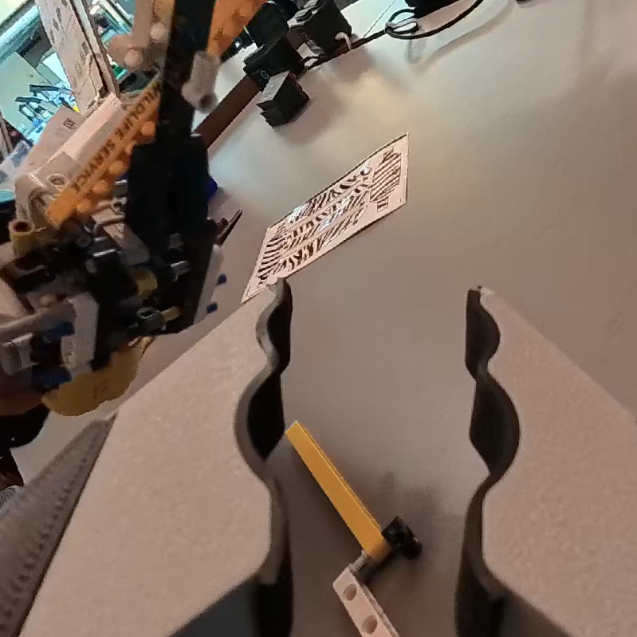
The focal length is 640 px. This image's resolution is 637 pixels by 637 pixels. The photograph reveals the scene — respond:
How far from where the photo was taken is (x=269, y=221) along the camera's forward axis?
562mm

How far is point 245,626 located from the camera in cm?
7.0

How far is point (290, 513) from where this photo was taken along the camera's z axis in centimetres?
27.2

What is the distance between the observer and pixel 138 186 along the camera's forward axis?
0.698ft

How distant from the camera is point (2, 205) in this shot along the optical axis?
31.8 cm

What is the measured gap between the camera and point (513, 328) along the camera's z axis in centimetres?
11.4

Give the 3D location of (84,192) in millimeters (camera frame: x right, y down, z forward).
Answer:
(-71, -38, 209)

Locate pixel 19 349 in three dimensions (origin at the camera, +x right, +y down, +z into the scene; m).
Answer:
(-0.104, 0.012, 0.238)

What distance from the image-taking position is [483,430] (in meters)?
0.10

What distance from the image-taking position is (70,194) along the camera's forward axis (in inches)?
8.26

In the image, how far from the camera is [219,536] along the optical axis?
0.08m

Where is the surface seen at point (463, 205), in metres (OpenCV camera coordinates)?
(0.082, -0.061, 0.350)
